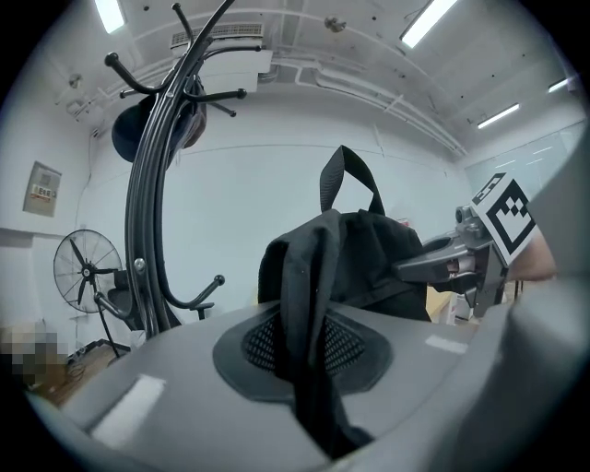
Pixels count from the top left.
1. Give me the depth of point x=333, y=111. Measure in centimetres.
Roughly 151.9 cm.
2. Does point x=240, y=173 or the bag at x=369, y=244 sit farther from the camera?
Point x=240, y=173.
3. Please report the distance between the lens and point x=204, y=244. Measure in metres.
Roughly 1.069 m.
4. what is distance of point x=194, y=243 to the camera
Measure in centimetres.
Roughly 104.7 cm.
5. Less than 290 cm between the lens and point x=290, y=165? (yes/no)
Yes.
